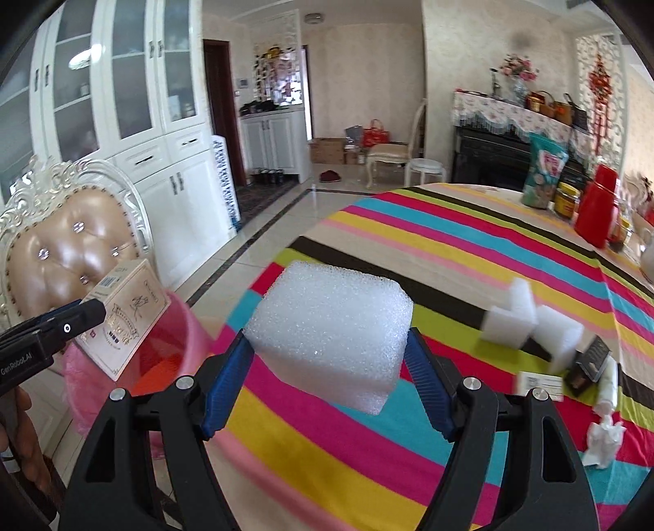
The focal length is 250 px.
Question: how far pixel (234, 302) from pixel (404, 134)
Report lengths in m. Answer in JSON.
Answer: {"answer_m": 3.50}

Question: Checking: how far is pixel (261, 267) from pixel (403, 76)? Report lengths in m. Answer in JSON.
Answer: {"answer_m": 3.45}

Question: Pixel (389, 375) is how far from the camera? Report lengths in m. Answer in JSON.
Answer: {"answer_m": 0.09}

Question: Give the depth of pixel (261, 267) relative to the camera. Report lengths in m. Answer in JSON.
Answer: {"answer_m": 1.71}

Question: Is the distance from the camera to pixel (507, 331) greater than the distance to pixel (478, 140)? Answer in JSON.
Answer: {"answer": false}

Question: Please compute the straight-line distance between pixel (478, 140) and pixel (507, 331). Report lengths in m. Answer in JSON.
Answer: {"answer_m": 2.24}

